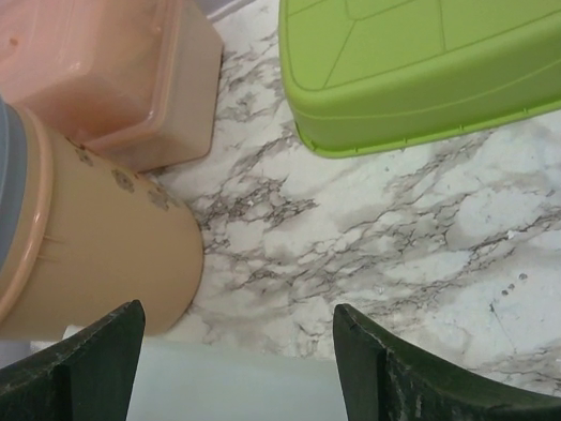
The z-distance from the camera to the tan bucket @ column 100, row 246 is 15in.
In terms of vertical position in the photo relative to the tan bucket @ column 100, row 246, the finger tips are further down.
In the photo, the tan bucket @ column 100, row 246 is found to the left of the gripper.
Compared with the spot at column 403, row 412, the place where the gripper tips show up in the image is higher.
